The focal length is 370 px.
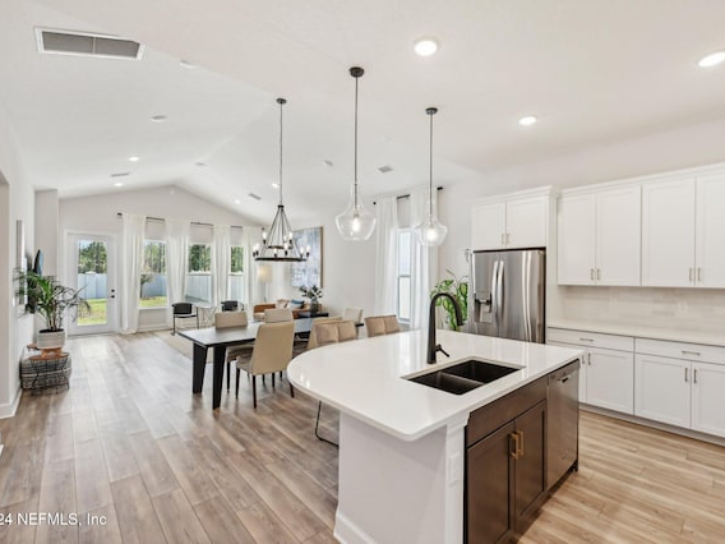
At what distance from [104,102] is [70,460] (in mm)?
3135

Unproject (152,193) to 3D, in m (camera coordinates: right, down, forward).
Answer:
(-4.89, -1.83, 8.91)

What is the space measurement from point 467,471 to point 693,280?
3.03 meters

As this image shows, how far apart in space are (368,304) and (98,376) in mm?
4273

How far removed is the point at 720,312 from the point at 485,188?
282cm

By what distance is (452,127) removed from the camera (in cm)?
341

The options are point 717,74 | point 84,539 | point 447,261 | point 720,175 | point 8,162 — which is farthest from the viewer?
point 447,261

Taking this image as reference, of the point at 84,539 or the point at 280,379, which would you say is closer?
the point at 84,539

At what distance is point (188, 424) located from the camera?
352 cm

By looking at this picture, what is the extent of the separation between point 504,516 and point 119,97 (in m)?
4.50

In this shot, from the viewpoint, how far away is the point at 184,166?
7.33 meters

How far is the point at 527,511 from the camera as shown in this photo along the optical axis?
197 cm

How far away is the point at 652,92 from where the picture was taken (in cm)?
272

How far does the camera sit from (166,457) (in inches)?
114

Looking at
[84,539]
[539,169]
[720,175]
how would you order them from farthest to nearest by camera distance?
[539,169] > [720,175] > [84,539]

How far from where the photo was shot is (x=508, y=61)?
92.0 inches

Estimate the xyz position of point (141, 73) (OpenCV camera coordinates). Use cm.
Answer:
(-189, -170, 327)

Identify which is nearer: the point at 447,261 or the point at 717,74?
the point at 717,74

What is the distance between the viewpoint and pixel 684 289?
3.48 meters

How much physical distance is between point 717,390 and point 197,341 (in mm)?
4749

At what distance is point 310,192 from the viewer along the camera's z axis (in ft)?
24.1

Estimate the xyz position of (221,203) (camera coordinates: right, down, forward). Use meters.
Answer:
(-3.56, -1.73, 9.63)

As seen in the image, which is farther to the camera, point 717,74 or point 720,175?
point 720,175
